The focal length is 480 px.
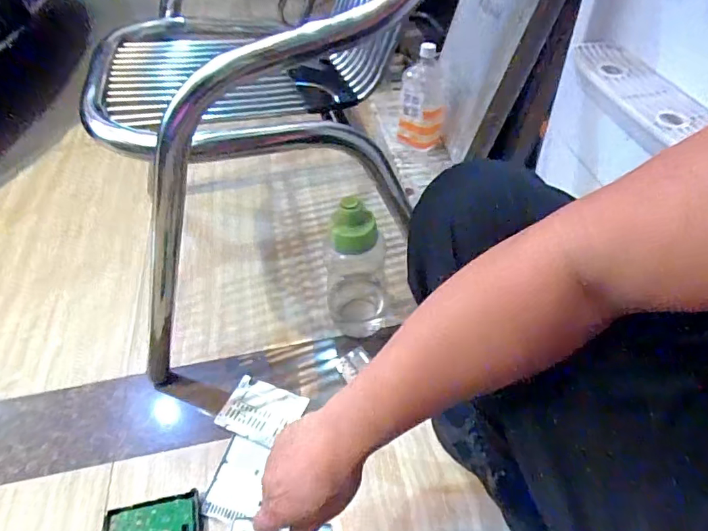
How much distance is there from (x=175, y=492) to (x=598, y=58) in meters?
0.81

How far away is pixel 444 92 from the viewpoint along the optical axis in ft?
3.39

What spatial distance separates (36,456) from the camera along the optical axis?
0.76 metres

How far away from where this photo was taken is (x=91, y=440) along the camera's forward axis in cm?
77.3

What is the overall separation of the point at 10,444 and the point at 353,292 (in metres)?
0.62

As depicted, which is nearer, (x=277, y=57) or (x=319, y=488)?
(x=319, y=488)

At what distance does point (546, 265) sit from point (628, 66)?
36.3cm

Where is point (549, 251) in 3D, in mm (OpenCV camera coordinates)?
(122, -9, 300)

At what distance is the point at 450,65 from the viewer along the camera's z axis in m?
1.04

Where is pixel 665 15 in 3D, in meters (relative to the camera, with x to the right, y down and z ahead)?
(0.320, -0.257, 0.494)

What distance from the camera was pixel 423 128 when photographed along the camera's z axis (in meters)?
1.08

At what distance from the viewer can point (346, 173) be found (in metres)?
1.25

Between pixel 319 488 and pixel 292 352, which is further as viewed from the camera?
pixel 292 352

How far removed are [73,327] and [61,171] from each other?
0.54 metres

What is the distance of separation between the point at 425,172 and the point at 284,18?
1.15 metres

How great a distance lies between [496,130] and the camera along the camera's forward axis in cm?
102.1

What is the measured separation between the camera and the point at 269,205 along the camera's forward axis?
3.734 ft

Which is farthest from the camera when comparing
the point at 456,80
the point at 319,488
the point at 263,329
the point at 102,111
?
the point at 456,80

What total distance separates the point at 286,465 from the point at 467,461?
0.35 metres

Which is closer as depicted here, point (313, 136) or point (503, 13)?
point (313, 136)

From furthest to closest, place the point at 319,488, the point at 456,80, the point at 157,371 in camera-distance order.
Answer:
the point at 456,80, the point at 157,371, the point at 319,488

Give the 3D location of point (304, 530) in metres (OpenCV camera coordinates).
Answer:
(-0.043, 0.230, 0.417)

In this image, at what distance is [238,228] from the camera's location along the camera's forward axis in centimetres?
108.4
